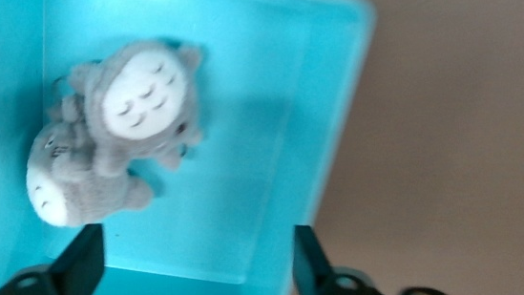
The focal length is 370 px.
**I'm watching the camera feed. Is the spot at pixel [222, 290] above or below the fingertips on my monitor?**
Below.

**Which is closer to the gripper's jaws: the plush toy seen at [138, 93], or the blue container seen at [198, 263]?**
The plush toy.

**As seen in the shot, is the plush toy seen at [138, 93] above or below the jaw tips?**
Above.

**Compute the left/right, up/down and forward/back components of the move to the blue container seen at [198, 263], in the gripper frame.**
Left: 1.5 cm, down: 12.2 cm, forward: 22.2 cm.

